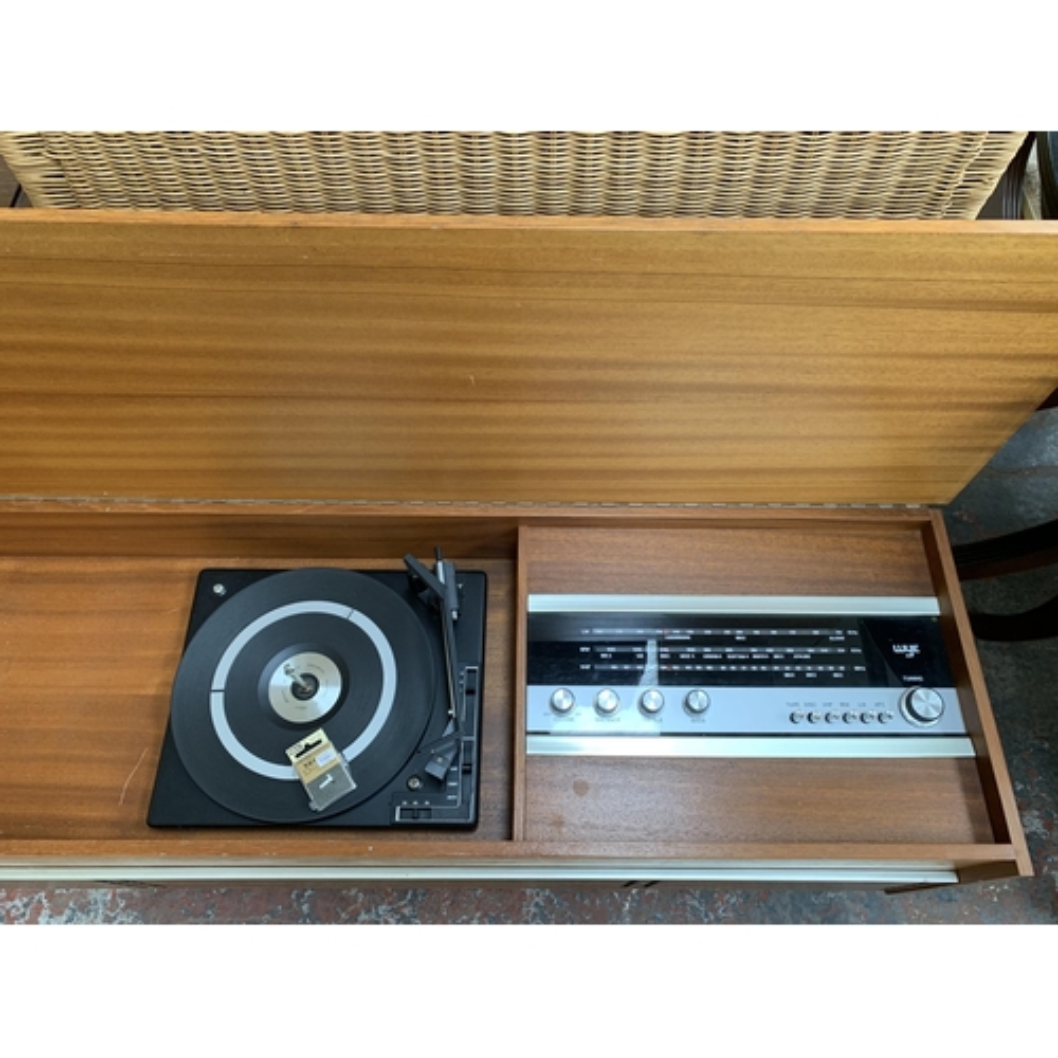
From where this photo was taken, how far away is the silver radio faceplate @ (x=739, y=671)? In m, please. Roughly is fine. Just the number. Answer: 1.4
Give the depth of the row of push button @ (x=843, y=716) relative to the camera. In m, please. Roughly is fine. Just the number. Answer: 1.4
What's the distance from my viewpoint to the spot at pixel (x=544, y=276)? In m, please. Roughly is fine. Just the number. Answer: 1.2
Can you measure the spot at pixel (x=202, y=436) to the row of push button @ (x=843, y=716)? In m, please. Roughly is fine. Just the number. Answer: 0.7
